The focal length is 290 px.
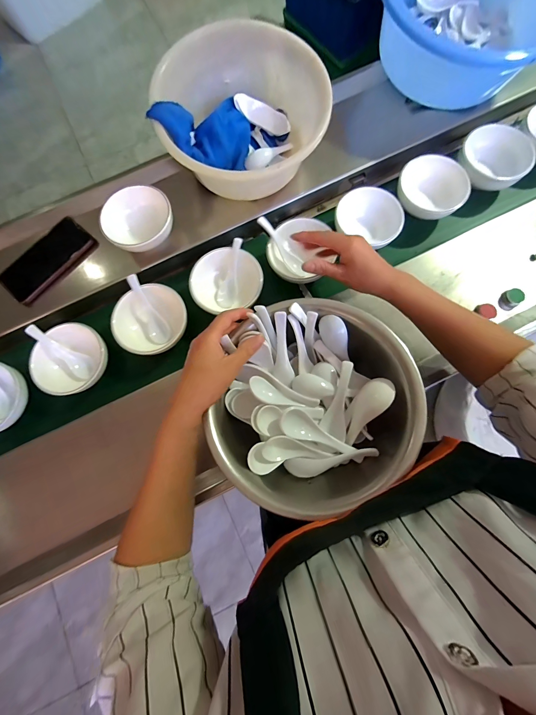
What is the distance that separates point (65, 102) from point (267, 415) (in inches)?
97.29

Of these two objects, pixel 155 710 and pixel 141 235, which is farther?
pixel 141 235

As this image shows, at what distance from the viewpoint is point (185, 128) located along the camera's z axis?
0.438 m

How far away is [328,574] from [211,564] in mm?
1183

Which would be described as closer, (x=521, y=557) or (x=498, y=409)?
(x=521, y=557)

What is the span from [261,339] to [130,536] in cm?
24.9

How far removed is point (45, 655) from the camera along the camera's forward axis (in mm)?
1192

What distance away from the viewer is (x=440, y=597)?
0.170 metres

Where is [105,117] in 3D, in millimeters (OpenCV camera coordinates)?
(-984, -1453, 1731)

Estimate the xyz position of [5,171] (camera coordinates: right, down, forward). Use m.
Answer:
(-1.508, -1.065, 1.639)

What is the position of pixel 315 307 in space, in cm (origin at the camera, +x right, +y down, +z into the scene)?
(6.1, -6.5, 36.9)

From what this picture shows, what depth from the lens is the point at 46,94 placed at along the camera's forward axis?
1762 millimetres

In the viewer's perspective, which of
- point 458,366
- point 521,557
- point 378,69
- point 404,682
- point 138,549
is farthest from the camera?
point 378,69

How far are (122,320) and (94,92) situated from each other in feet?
7.285

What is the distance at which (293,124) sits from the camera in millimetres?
517

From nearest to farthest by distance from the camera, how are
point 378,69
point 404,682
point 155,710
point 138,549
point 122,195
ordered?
point 404,682 → point 155,710 → point 138,549 → point 122,195 → point 378,69

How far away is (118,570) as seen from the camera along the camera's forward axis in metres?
0.287

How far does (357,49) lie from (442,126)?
1269mm

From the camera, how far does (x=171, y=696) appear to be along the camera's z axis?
190 millimetres

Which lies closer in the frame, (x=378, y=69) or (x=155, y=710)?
(x=155, y=710)

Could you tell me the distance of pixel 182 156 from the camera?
0.421 meters

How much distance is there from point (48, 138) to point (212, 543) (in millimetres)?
2396

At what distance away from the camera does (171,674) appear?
0.203 m
